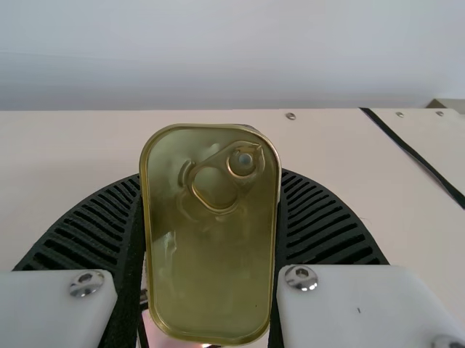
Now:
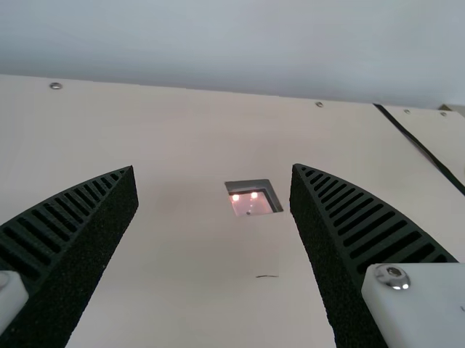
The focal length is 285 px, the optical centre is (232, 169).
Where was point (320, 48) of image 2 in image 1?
[287, 38]
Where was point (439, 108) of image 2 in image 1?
[431, 105]
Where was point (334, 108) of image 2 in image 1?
[310, 119]
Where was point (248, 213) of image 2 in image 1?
out of view
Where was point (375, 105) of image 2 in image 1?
[362, 109]
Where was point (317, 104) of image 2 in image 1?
[287, 115]
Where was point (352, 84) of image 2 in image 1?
[330, 83]
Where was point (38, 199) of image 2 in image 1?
out of view
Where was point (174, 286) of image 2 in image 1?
out of view
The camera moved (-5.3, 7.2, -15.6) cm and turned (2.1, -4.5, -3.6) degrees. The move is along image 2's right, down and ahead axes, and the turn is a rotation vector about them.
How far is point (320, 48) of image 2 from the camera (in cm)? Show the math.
In image 1: (287, 38)
Lens distortion: small
Corrected for the turn = (287, 38) rotated by (-2.1, 4.5, 3.6) degrees = (317, 52)
Parallax in y = 52 - 48 = 4 px, too small to triangulate
Depth by eye ≈ 53.0 cm
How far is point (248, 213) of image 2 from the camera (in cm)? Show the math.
In image 1: out of view, so can't triangulate
Depth by eye ≈ 32.3 cm
